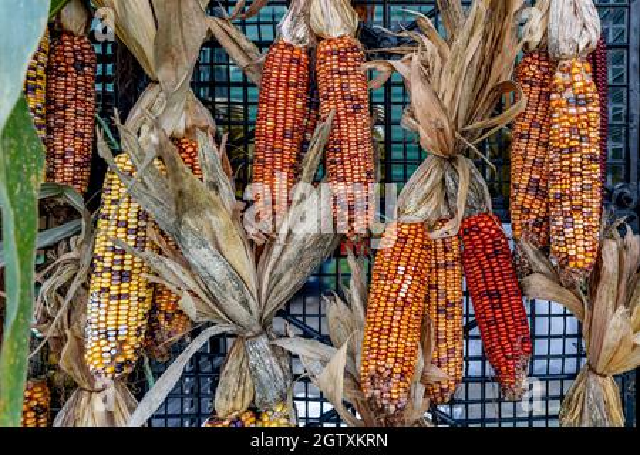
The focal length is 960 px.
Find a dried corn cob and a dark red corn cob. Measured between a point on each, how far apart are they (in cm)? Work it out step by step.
Dried corn cob: at (117, 283), depth ≈ 75.7 cm
Dark red corn cob: at (497, 302), depth ≈ 78.3 cm
Gap across the image ≈ 30.6 cm
Depth gap = 78.3 − 75.7 = 2.6 cm
Distance = √(gap across the image² + depth gap²) = √(30.6² + 2.6²) = 30.7 cm
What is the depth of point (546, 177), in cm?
78.7
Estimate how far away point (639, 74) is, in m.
0.883
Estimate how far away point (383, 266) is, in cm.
76.5
